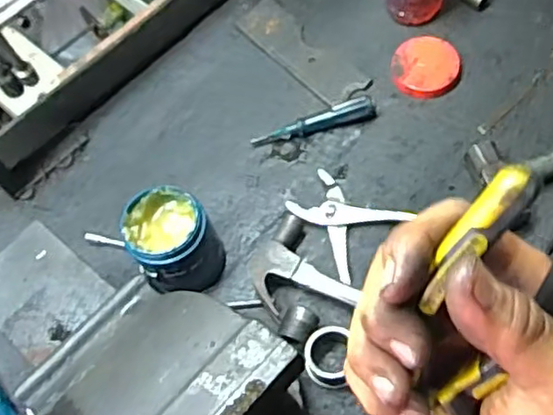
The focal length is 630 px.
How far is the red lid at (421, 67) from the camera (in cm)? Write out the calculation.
Edges: (390, 67), (462, 67)
Real span across the view: about 9.7 cm
Span in the image = 462 - 390 = 72 px
Distance from the camera = focal length * real span / span in the image = 630 * 9.7 / 72 = 84.9 cm
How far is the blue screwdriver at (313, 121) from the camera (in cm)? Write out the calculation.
Edges: (251, 140), (376, 106)
Real span across the view: about 16.9 cm
Span in the image = sqrt((376 - 251)^2 + (140 - 106)^2) = 130 px
Distance from the camera = focal length * real span / span in the image = 630 * 16.9 / 130 = 81.9 cm
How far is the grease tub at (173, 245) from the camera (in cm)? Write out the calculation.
Edges: (172, 186), (172, 291)
Real span across the view: about 12.0 cm
Span in the image = 291 - 186 = 105 px
Distance from the camera = focal length * real span / span in the image = 630 * 12.0 / 105 = 72.0 cm
